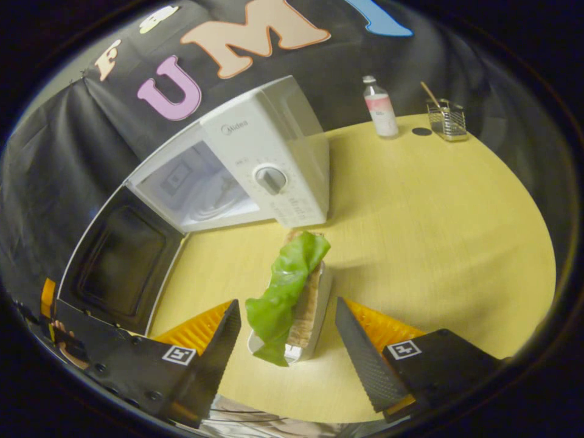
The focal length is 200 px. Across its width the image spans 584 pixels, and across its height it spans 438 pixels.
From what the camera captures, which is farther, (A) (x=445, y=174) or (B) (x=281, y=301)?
(A) (x=445, y=174)

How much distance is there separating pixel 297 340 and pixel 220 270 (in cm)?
29.2

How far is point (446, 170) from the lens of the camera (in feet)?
0.91

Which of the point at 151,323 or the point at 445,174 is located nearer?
the point at 445,174

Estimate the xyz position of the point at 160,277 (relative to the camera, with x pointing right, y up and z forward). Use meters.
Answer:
(-0.347, -0.175, 0.410)

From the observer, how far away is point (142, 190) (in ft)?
1.21

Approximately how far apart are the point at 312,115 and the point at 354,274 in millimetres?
386

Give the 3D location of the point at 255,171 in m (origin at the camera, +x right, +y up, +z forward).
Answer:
(-0.049, 0.072, 0.252)

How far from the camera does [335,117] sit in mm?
526

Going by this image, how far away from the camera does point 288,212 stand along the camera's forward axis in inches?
12.32

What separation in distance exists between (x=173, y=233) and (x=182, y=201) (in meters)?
0.11

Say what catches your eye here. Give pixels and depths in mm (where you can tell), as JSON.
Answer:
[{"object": "open microwave door", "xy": [115, 264]}, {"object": "lettuce leaf", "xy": [286, 286], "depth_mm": 129}]

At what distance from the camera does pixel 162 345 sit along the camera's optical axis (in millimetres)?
57

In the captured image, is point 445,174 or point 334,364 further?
point 445,174

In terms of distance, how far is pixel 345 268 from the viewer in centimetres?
25.8

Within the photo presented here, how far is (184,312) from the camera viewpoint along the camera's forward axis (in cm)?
32.5

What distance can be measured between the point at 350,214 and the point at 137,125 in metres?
0.99

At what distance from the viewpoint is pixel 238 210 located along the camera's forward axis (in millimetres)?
408
